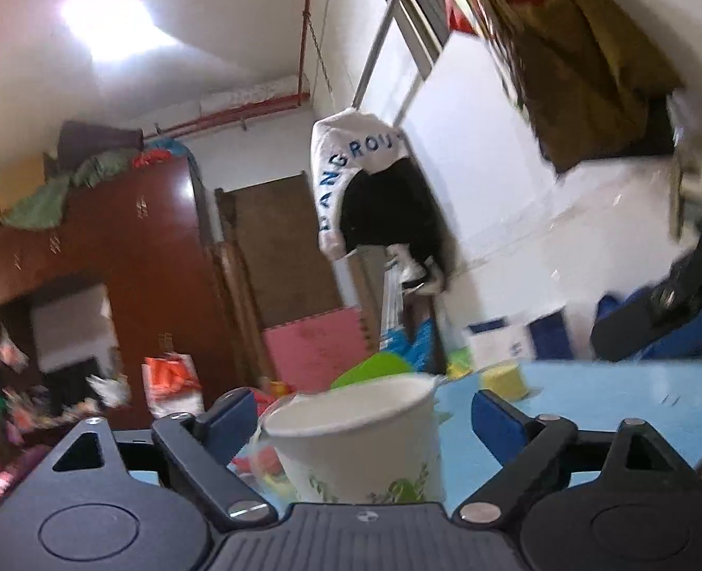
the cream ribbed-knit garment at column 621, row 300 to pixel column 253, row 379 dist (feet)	not in view
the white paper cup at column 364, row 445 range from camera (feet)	0.4
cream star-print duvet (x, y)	cream star-print duvet not visible
